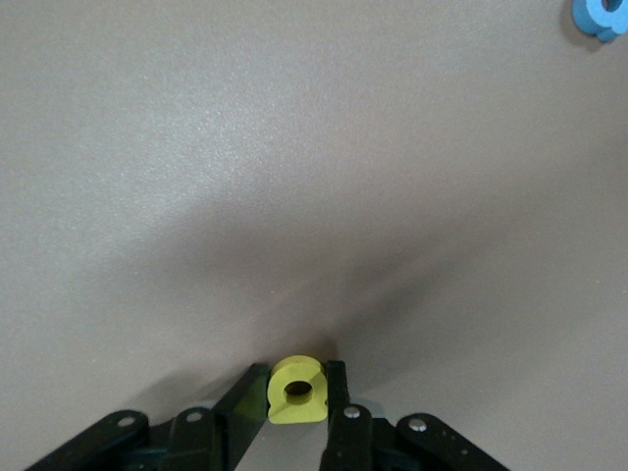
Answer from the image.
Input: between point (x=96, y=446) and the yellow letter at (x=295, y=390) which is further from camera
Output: yellow letter at (x=295, y=390)
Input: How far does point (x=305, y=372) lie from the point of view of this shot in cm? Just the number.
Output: 14.7
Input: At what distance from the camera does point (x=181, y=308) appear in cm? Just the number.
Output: 14.8
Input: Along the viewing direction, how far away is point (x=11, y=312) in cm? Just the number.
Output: 13.9
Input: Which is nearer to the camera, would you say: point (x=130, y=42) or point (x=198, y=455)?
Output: point (x=198, y=455)
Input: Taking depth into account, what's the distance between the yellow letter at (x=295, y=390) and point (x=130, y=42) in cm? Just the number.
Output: 14.6
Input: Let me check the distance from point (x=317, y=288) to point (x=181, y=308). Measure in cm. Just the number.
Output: 5.4
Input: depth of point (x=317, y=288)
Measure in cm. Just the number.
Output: 15.5
